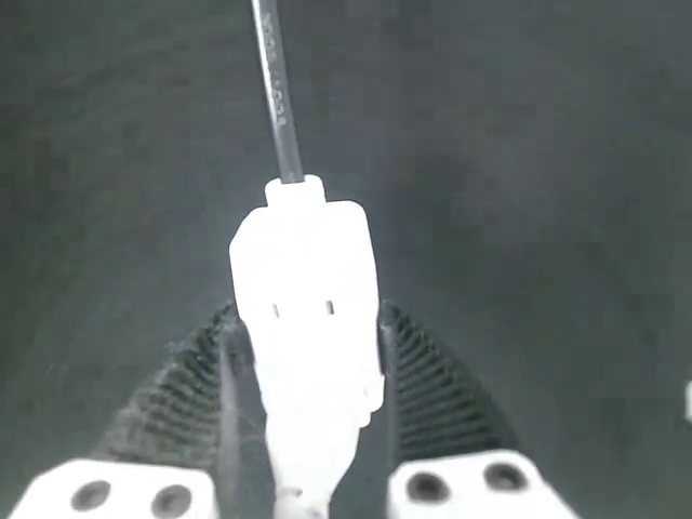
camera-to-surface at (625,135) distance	17.7 cm
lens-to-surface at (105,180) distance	15.9 cm
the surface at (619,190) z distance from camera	18.2 cm
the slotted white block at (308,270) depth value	11.4 cm
